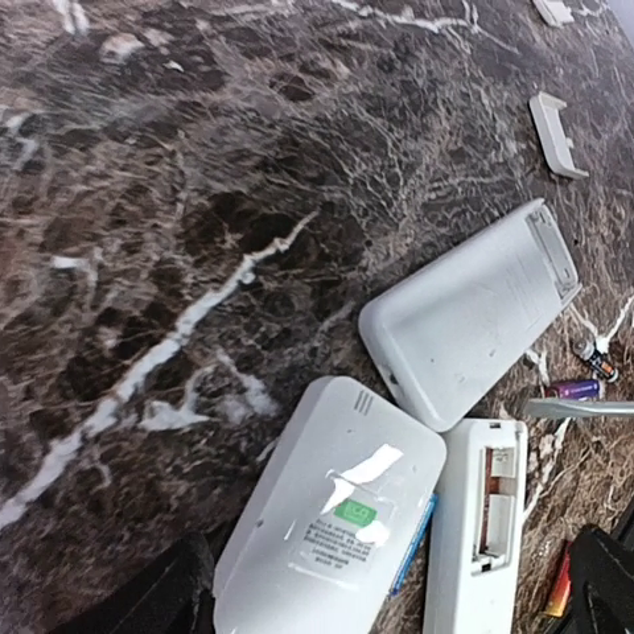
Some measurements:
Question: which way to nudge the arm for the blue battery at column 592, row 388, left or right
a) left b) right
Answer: b) right

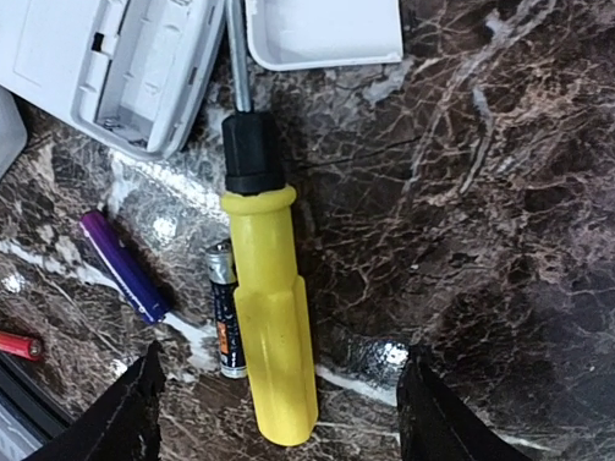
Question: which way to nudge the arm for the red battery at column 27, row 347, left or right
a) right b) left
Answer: b) left

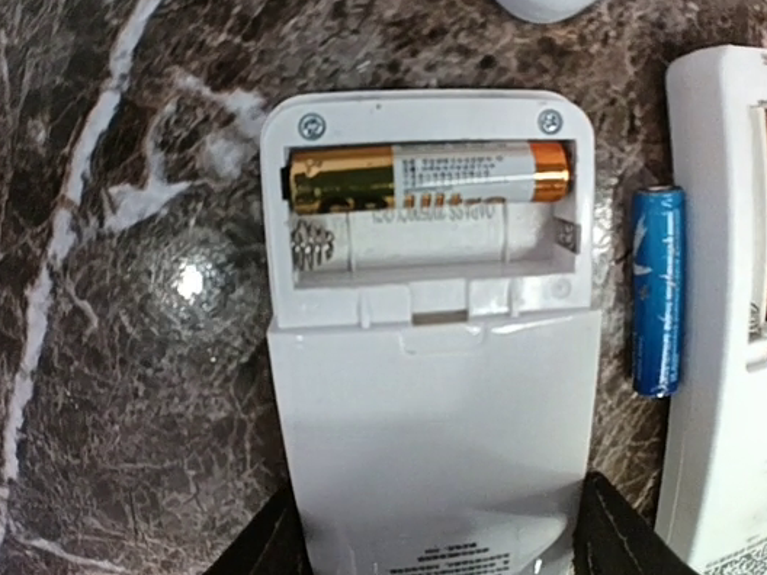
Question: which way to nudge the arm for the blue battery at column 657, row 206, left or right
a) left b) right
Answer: b) right

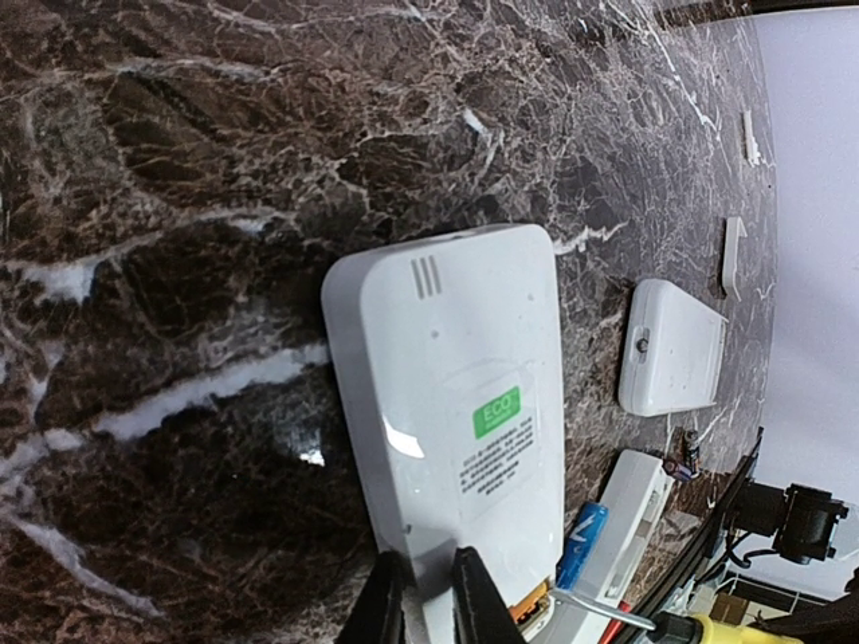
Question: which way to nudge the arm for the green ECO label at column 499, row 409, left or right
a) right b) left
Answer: a) right

